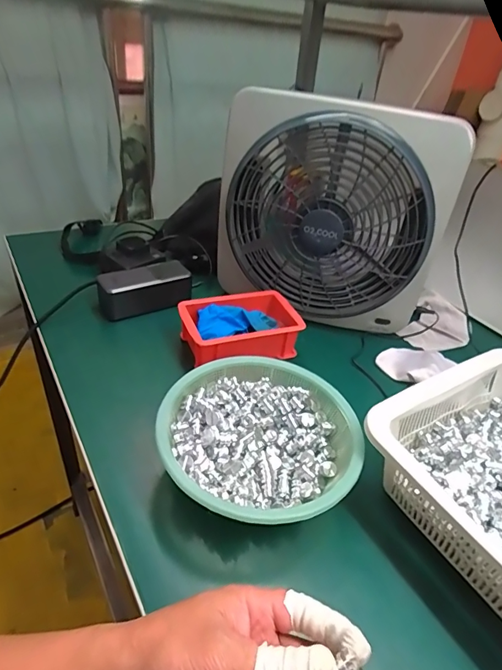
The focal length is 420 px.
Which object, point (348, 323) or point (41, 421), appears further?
point (41, 421)

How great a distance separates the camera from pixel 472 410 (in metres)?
0.471

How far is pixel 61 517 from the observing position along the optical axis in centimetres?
124.3

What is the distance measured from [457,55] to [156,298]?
2.563 m

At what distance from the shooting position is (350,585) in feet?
1.166

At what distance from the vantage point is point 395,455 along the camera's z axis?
368 mm

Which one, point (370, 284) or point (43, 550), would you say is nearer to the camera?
point (370, 284)

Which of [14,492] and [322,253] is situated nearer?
[322,253]

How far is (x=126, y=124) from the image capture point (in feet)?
5.523

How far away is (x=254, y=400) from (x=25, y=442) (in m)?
1.294

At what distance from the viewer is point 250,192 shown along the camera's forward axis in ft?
1.911

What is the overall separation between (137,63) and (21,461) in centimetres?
142.3

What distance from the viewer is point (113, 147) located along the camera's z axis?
146.0cm

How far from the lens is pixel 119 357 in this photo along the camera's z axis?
1.990 ft

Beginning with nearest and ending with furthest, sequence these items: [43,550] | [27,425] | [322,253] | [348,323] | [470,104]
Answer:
[322,253]
[348,323]
[43,550]
[27,425]
[470,104]

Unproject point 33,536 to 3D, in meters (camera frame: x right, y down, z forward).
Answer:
(-0.611, 0.568, 1.194)

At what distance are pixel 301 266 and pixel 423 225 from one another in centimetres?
16.6

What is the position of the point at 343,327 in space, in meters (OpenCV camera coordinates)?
(0.142, -0.011, 0.653)

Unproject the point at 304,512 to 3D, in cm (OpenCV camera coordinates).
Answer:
(4.2, 13.9, 33.3)

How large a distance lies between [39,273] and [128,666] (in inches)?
31.97

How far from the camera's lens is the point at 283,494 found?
39.3 cm

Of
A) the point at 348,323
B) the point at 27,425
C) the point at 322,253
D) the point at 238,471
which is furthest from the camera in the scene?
the point at 27,425

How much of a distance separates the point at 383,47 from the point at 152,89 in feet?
3.814
